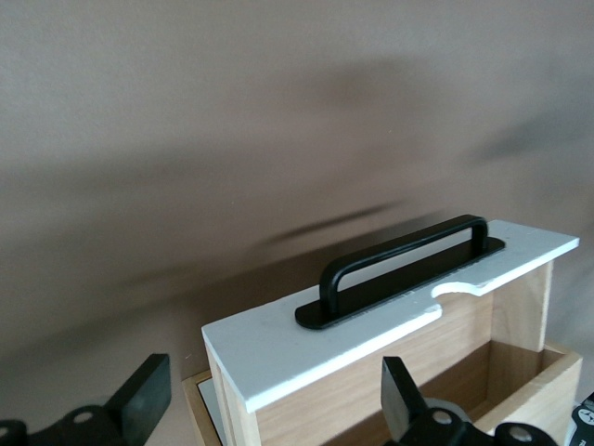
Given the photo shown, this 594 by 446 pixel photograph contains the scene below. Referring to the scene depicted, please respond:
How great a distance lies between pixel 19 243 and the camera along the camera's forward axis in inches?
10.43

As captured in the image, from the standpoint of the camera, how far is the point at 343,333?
229mm

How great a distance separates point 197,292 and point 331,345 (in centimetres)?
17.7

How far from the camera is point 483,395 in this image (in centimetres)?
45.1

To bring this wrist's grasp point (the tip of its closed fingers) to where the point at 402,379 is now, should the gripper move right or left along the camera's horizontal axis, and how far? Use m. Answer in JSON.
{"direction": "right", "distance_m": 0.047}

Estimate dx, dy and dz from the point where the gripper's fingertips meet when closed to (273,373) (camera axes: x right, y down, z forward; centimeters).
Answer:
(-0.5, 2.1, 3.9)

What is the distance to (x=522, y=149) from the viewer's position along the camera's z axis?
1.863ft

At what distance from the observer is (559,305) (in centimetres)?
81.7

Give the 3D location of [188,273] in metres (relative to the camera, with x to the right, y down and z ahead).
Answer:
(-0.105, 0.044, 0.341)

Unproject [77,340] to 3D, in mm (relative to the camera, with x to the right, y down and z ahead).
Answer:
(-190, 97, 305)

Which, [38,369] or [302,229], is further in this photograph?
[302,229]

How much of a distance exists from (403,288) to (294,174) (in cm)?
16.5

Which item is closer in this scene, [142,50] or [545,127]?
[142,50]

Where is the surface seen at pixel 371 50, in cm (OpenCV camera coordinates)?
(7.5, -18.5, 37.5)

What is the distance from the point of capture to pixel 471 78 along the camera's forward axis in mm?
464

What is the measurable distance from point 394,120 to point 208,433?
37.6 centimetres

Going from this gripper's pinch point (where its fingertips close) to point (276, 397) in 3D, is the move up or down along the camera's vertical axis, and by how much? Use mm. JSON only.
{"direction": "down", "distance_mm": 29}

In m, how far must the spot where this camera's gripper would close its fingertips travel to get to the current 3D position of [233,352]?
0.070

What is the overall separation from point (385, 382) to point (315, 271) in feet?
0.914

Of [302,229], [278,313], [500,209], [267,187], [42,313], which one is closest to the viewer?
[278,313]

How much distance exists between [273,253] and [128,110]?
0.190 metres

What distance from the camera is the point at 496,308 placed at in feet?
1.329

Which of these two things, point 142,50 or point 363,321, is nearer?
point 363,321

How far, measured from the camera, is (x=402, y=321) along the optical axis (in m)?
0.235

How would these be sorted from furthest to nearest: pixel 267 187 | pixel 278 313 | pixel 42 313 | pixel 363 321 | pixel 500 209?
pixel 500 209 > pixel 267 187 > pixel 42 313 > pixel 278 313 > pixel 363 321

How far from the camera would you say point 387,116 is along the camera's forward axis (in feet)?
1.348

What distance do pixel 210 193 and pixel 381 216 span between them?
22.1 centimetres
